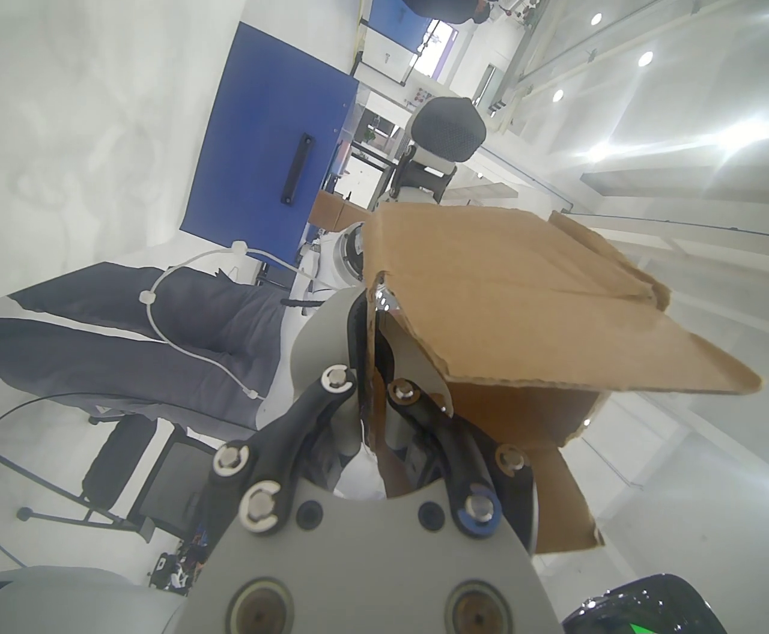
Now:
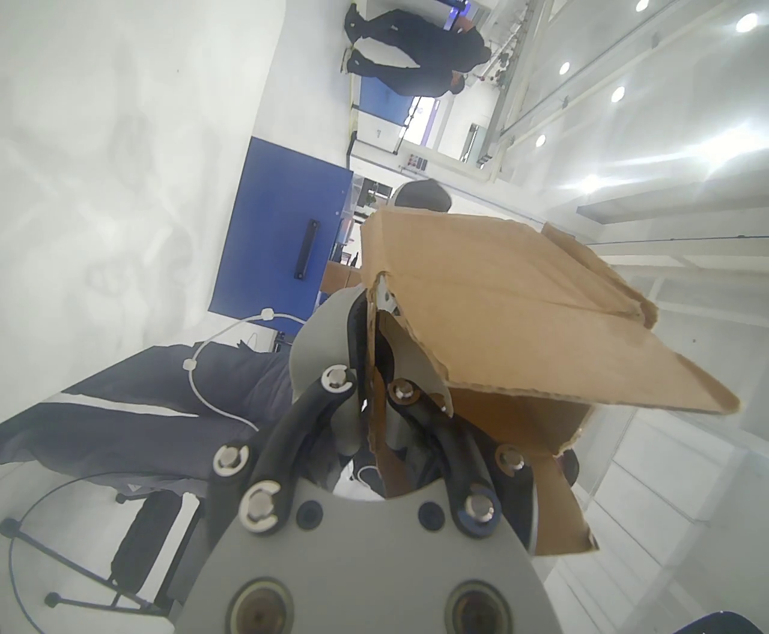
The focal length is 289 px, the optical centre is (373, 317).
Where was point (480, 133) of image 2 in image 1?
[497, 76]
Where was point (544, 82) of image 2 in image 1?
[572, 30]
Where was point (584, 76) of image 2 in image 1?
[616, 31]
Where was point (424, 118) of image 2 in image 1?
[439, 48]
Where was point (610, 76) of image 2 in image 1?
[643, 36]
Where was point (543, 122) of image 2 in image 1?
[564, 75]
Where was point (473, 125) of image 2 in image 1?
[491, 65]
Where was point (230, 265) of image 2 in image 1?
[207, 179]
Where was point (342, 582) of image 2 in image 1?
on the gripper
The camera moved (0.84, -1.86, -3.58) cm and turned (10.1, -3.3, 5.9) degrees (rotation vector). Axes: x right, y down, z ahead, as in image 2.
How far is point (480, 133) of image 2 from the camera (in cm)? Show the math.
Match in image 1: (497, 76)
Lens distortion: too large to triangulate
Estimated depth: about 621.5 cm
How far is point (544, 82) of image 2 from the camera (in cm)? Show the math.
Match in image 1: (572, 30)
Lens distortion: too large to triangulate
Estimated depth: about 493.6 cm
